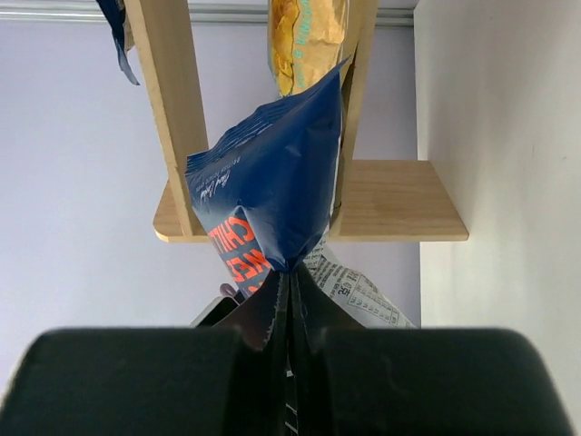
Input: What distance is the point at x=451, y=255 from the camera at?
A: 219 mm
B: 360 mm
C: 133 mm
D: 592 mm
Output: D: 592 mm
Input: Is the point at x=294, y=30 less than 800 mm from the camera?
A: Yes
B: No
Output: A: Yes
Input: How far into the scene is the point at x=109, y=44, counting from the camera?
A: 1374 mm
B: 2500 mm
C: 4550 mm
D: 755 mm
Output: D: 755 mm
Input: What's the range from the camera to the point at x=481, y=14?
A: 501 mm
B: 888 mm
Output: A: 501 mm
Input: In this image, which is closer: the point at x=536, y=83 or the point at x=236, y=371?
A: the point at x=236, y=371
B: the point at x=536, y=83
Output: A: the point at x=236, y=371
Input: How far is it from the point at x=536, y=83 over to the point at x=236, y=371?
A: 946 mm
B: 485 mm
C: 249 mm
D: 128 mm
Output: B: 485 mm
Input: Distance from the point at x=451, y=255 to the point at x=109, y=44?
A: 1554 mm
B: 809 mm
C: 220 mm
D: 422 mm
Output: B: 809 mm
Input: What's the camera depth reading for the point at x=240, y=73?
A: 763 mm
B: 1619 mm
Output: A: 763 mm
